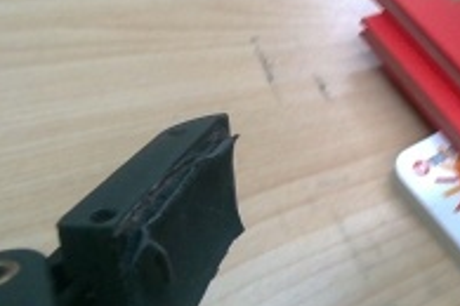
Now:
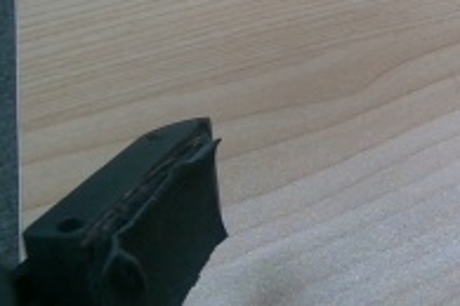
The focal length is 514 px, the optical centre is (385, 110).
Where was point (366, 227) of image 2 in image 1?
out of view
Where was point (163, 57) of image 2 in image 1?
out of view
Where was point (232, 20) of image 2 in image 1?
[68, 161]
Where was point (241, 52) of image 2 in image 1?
[75, 195]
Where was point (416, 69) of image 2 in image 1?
[246, 208]
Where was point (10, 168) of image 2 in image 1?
out of view
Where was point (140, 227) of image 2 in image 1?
on the gripper
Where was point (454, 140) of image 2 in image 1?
[276, 274]
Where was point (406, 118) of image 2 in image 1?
[234, 256]
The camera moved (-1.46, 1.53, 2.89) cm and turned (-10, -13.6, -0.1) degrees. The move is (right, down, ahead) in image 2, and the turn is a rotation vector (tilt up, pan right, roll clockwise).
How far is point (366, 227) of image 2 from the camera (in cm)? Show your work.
In image 1: out of view, so can't triangulate
Estimated depth: about 13.8 cm
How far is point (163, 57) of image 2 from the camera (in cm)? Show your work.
In image 1: out of view, so can't triangulate
Estimated depth: about 16.3 cm
